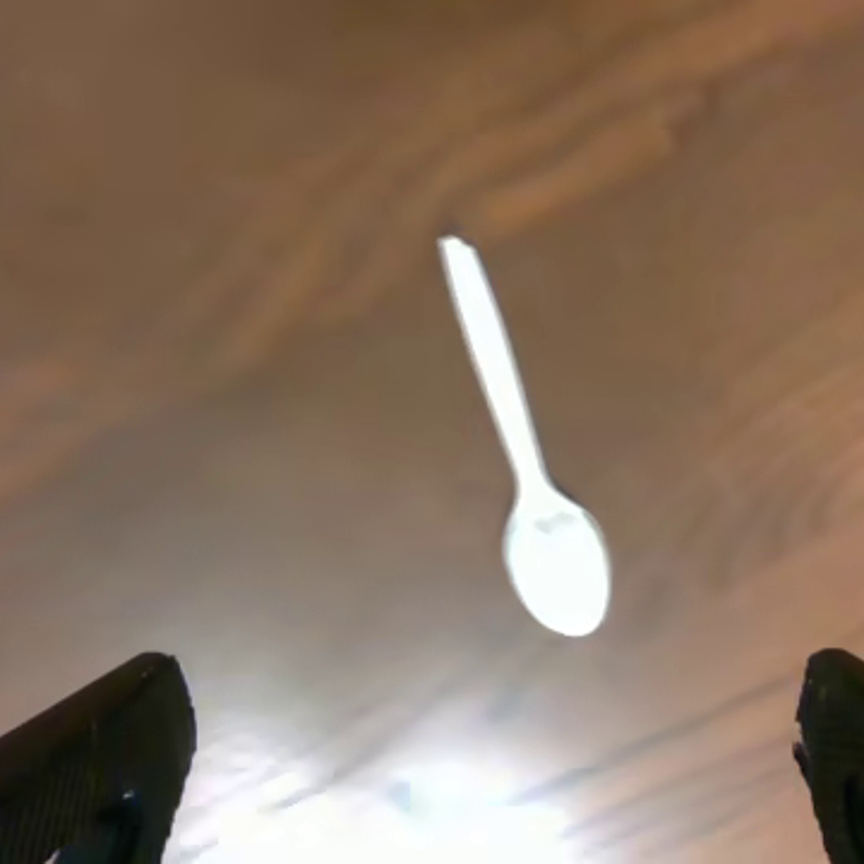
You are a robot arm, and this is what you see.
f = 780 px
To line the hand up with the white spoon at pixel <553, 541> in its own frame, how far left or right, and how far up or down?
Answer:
right 2.9 centimetres, then down 10.8 centimetres
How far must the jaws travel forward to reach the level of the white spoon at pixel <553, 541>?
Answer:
20.8 centimetres
